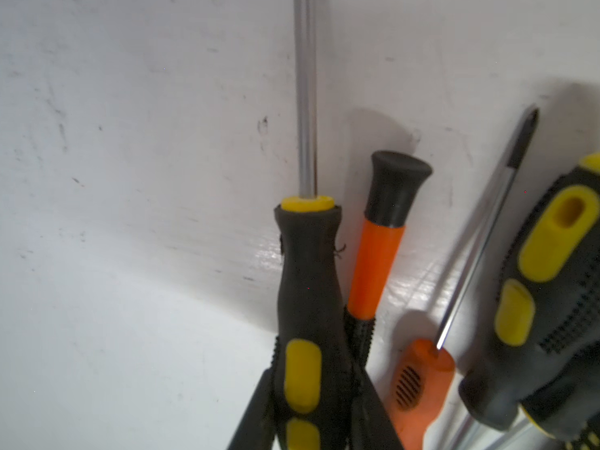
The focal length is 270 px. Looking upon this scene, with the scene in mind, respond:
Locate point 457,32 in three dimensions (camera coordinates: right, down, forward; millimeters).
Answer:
(38, -43, 64)

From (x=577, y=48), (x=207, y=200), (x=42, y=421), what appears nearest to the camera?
(x=577, y=48)

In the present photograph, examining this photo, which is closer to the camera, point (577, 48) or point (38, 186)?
point (577, 48)

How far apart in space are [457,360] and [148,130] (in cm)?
13.2

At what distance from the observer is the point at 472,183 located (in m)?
0.07

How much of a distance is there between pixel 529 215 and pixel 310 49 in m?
0.07

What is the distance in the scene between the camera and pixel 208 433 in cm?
14.4

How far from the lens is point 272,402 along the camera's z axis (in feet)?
0.26

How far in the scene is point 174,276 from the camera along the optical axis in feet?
0.35

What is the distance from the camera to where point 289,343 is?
7.7cm

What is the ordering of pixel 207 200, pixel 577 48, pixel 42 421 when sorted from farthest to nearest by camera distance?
pixel 42 421 > pixel 207 200 > pixel 577 48

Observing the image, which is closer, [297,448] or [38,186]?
[297,448]

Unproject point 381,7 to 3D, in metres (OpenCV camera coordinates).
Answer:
(0.020, -0.049, 0.065)

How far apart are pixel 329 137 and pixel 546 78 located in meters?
0.05

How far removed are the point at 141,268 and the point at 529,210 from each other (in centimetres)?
13.4

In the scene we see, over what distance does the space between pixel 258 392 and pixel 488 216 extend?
0.272 ft

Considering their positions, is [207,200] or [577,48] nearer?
[577,48]

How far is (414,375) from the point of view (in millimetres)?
89

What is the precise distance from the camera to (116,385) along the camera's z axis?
0.465 feet

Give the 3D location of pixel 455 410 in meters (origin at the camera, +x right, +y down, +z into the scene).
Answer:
(0.063, 0.071, 0.108)

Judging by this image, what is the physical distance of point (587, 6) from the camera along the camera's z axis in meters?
0.06

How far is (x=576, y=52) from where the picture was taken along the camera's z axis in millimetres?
60

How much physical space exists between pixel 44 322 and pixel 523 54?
0.20 m
